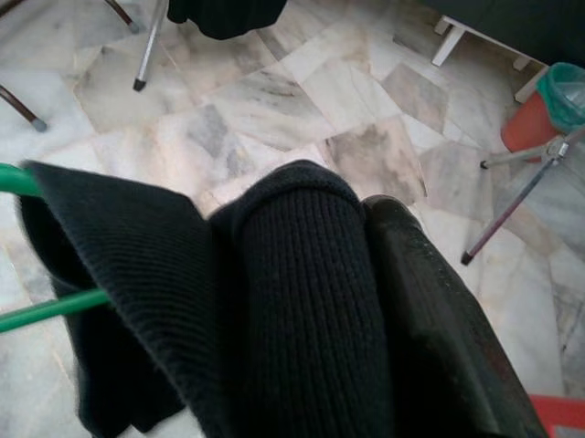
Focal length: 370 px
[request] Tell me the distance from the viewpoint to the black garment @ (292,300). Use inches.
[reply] Seen from the camera, the black garment @ (292,300) lies at a depth of 2.3 inches.
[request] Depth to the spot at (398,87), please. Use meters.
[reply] The distance from the camera to the spot at (398,87) is 1.413 meters.
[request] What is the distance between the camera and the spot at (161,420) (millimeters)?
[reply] From the lens, the spot at (161,420) is about 157 millimeters away.
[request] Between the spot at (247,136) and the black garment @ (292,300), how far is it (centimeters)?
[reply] A straight line from the black garment @ (292,300) to the spot at (247,136) would be 108.7 centimeters long.
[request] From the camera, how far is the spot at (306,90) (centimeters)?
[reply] In camera coordinates, the spot at (306,90) has a depth of 127.1 centimeters.
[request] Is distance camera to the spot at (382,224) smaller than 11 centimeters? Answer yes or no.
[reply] yes
